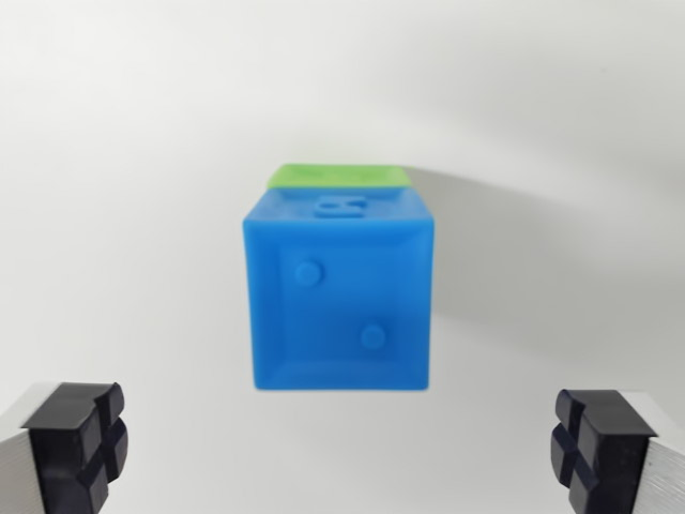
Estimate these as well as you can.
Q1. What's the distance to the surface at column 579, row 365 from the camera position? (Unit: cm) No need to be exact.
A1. roughly 27 centimeters

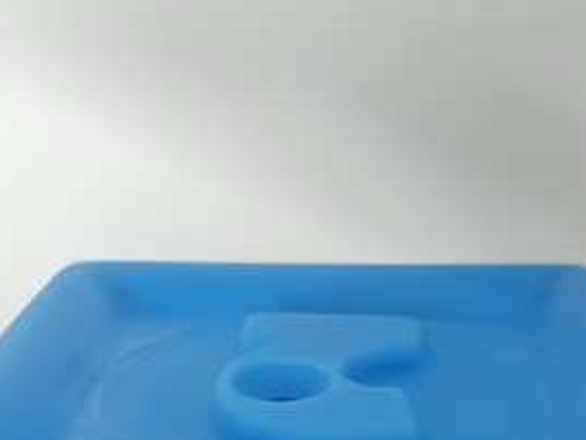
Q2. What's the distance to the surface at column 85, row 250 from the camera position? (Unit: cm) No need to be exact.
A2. roughly 11 centimeters

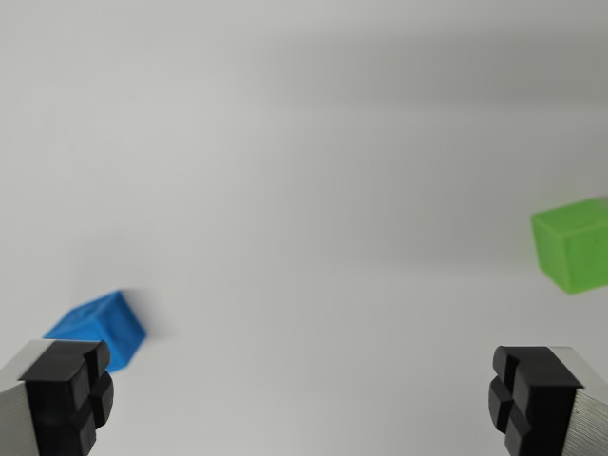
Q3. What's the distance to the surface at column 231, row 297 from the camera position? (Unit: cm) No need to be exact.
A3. roughly 45 centimeters

